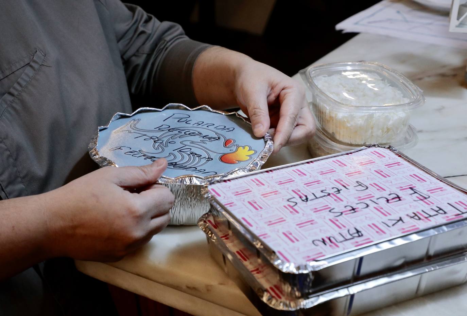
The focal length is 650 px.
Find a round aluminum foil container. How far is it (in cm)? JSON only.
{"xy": [182, 149], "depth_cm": 74.9}
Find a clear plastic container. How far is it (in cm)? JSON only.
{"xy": [361, 101], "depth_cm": 83.2}
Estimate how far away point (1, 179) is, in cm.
72.9
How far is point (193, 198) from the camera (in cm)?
68.1
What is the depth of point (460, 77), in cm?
106.3
